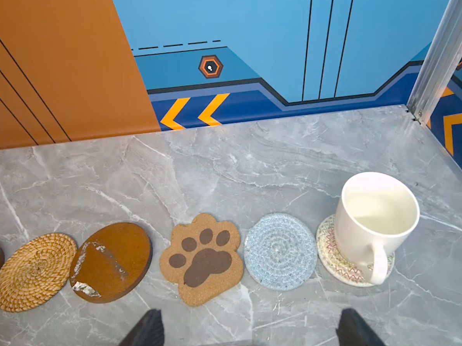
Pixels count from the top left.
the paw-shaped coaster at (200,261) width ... 113mm
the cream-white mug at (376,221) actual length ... 108mm
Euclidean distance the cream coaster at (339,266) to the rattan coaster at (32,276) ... 427mm
